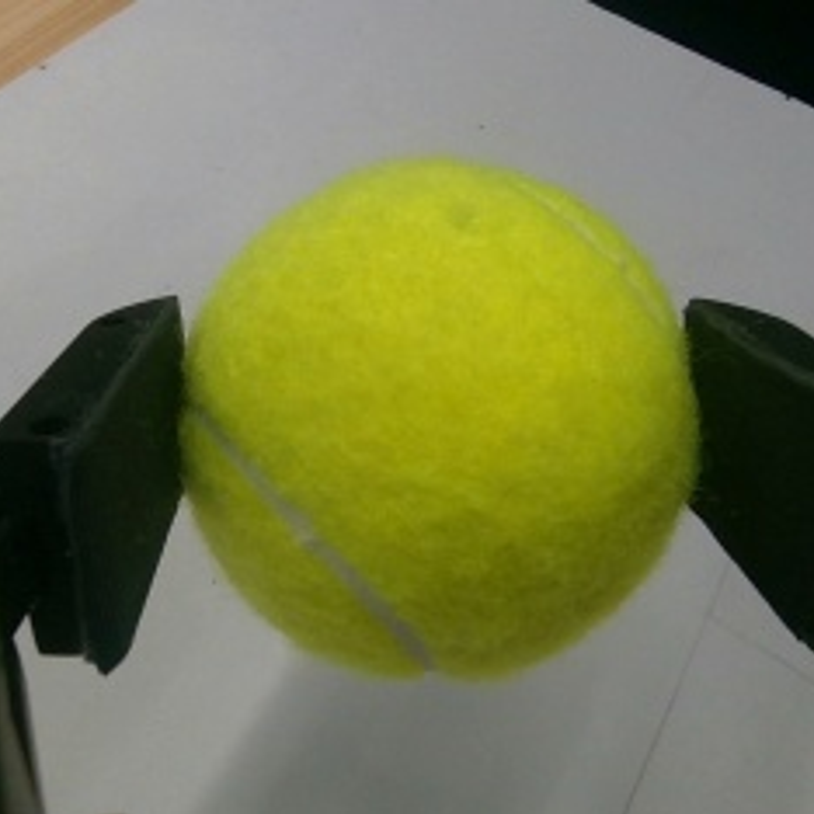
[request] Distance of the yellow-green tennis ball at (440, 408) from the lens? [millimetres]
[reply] 65 millimetres.
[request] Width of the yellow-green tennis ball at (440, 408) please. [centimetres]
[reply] 5.5 centimetres.
